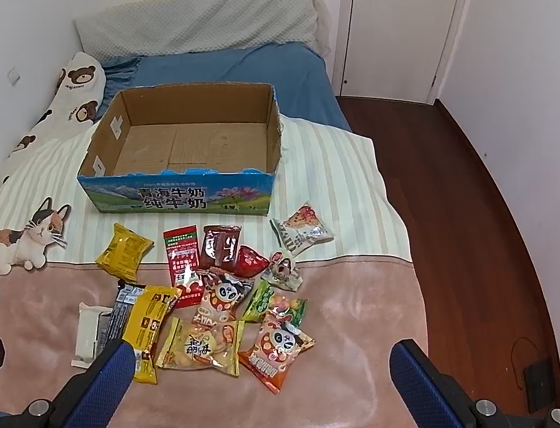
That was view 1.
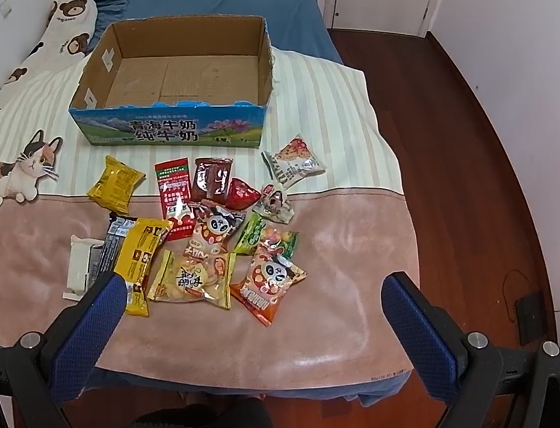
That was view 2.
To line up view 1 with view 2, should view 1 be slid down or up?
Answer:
up
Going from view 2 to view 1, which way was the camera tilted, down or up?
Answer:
up
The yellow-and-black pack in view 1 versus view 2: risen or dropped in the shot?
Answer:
dropped
